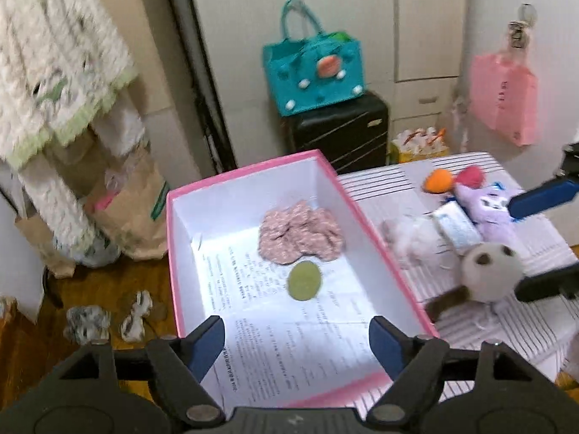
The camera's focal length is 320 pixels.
Q1. Which direction must the pink bag at <501, 98> be moved, horizontally, to be centred in the photograph?
a. left b. right
A1. a

Q2. Does the green soft ball at <304, 280> measure wider than 8.1 cm?
a. No b. Yes
A2. a

Q3. The black suitcase at <338, 125> stays where it is. Does the pink bag at <501, 98> need to be moved left or right to reach it?
a. left b. right
A3. a

Q4. From the camera's view, to reach the teal bag at <313, 77>, which way must the purple plush at <487, 207> travel horizontally?
a. right b. left
A4. b

Q5. The green soft ball at <304, 280> doesn't move, so does the teal bag at <313, 77> have to travel farther from the camera or closer to the camera to get to it?
a. closer b. farther
A5. a

